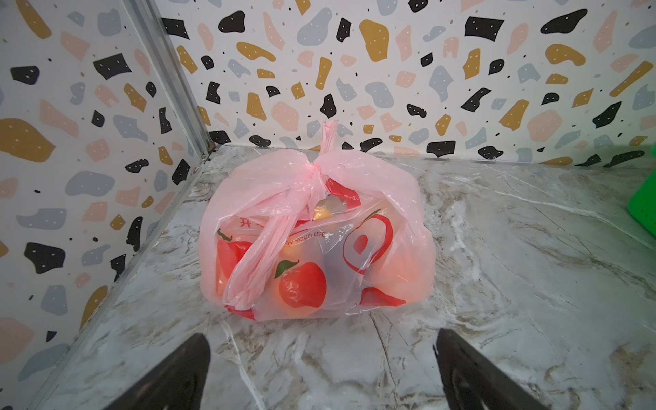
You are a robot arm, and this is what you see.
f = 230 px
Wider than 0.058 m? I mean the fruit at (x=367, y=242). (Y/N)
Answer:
N
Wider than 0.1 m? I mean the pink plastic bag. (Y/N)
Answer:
Y
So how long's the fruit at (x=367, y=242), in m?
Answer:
roughly 0.064 m
